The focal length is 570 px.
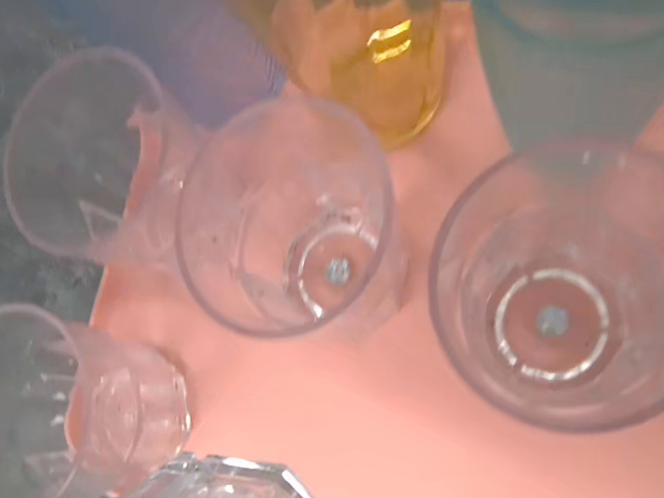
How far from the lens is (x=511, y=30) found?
17.1cm

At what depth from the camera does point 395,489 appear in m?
0.255

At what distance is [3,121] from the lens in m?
0.392

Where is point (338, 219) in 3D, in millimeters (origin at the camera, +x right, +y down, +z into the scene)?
(3, -12, 297)

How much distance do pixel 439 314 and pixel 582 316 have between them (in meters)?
0.102

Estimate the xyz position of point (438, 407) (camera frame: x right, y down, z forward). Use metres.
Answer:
(0.049, 0.070, 0.259)

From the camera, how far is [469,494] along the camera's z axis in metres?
0.245

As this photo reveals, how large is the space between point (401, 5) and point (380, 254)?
76 mm

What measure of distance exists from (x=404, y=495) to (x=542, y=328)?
0.094m

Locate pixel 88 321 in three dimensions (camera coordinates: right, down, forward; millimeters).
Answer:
(-146, 42, 334)

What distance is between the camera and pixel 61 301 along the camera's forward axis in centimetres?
34.3

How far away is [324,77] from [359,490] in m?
0.171

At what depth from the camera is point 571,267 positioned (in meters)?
0.258

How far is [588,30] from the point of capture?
0.544 ft

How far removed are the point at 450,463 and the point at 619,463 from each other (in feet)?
0.227

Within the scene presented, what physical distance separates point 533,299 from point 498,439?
0.061 meters

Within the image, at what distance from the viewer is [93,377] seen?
224 mm

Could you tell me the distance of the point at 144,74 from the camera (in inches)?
9.46
